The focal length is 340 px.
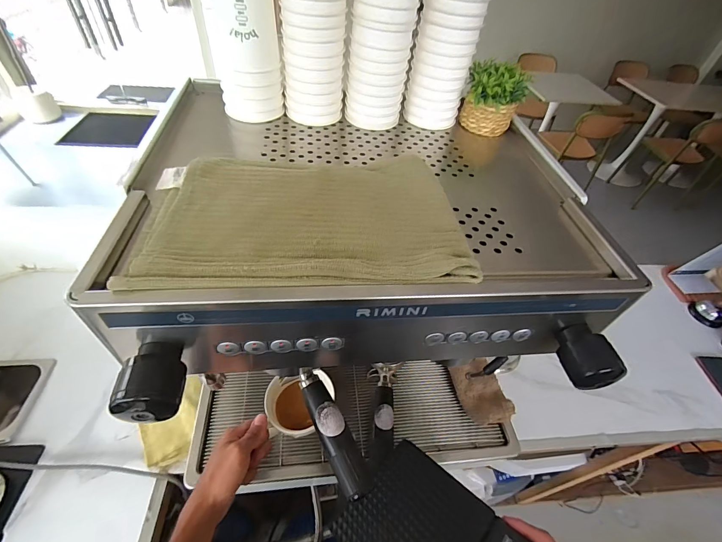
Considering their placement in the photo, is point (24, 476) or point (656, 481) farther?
point (656, 481)

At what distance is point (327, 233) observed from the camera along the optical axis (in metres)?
0.338

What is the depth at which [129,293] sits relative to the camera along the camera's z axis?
0.270 m

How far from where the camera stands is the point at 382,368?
0.565 meters

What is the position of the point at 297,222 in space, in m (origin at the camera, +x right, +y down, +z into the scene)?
(-0.065, -0.049, 0.346)

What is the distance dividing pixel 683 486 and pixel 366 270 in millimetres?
1753

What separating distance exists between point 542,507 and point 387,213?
4.791 feet

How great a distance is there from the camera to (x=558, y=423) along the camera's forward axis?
28.71 inches

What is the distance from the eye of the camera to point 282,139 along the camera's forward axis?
0.481m

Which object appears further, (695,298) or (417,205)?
(695,298)

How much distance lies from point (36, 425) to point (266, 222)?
63.2 cm

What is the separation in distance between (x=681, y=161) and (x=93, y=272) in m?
2.795

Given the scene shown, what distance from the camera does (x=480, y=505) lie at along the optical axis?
0.375 meters

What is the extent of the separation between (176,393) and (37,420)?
552 millimetres

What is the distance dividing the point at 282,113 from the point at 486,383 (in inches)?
21.75

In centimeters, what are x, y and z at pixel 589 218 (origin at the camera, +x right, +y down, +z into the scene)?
(26.1, -6.0, 38.8)

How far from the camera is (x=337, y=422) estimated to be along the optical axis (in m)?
0.377

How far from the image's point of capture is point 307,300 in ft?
0.965

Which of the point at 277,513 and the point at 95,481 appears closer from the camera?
the point at 95,481

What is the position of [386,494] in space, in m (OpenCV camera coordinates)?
(0.029, 0.261, 0.396)

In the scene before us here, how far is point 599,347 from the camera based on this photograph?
341 mm

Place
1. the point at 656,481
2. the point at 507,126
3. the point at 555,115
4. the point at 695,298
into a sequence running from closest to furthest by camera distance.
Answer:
the point at 507,126, the point at 695,298, the point at 656,481, the point at 555,115

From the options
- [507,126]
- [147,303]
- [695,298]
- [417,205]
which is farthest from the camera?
[695,298]
